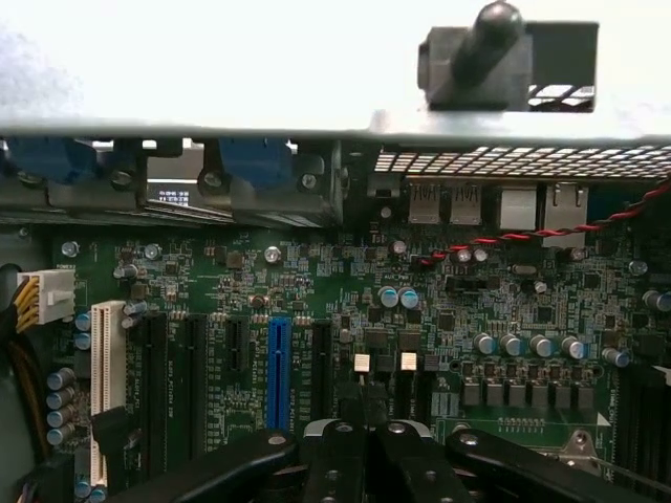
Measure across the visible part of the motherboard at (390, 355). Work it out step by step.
Real size ≈ 28.0 cm
Endpoints: (55, 363), (630, 351)
Size in the image = sqrt((630 - 55)^2 + (363 - 351)^2) = 575 px
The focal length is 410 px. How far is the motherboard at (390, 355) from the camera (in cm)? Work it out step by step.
Distance from the camera = focal length * real size / size in the image = 410 * 28.0 / 575 = 20.0 cm
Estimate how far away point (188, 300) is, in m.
0.201
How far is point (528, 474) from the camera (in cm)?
8.4
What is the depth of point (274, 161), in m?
0.075
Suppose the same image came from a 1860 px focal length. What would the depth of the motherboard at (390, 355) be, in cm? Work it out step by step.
Distance from the camera = focal length * real size / size in the image = 1860 * 28.0 / 575 = 90.6 cm
